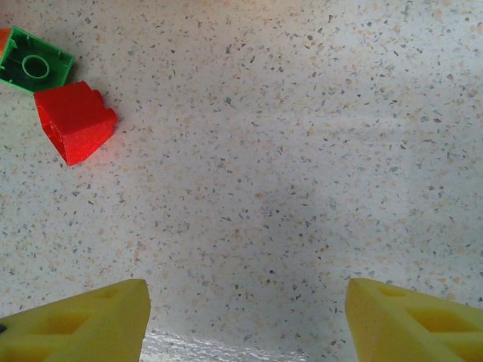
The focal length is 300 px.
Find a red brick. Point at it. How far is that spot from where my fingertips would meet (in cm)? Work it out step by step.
Where the fingertips would meet: at (247, 293), depth ≈ 9.3 cm
Red brick: at (74, 121), depth ≈ 15.9 cm
Ahead = object depth - fingertip depth = 15.9 - 9.3 = 6.6 cm
Right of the fingertips ≈ -9.3 cm
Down from the fingertips ≈ -6.9 cm
Total distance = √(ahead² + right² + down²) = √(6.6² + (-9.3)² + (-6.9)²) = 13.3 cm
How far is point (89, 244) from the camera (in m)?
0.178
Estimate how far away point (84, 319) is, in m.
0.069
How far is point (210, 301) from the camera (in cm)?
16.5
